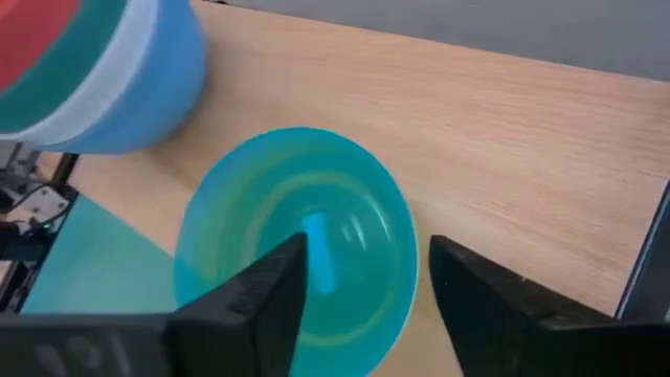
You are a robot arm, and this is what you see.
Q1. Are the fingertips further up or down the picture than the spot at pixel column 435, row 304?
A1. Up.

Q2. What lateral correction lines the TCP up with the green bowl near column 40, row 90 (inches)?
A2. 6.6 in left.

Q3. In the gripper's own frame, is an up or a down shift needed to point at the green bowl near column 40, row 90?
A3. Up.

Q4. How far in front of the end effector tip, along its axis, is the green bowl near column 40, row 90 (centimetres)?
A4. Approx. 8.7 cm.

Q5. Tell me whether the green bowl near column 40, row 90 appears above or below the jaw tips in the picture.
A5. Above.

